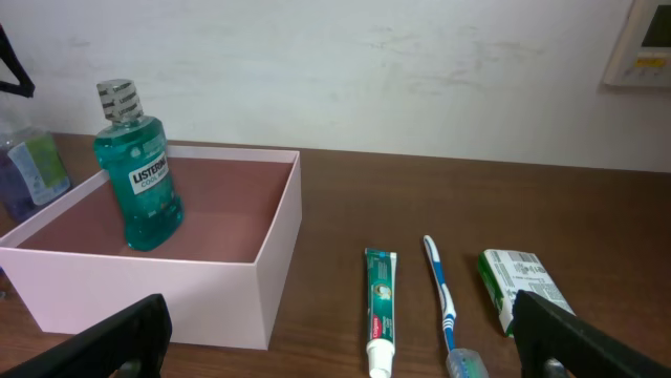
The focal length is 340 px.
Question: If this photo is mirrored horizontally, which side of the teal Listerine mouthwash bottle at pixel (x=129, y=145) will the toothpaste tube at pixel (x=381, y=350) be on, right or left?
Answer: Left

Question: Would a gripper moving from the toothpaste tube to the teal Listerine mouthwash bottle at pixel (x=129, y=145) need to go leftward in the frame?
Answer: Yes

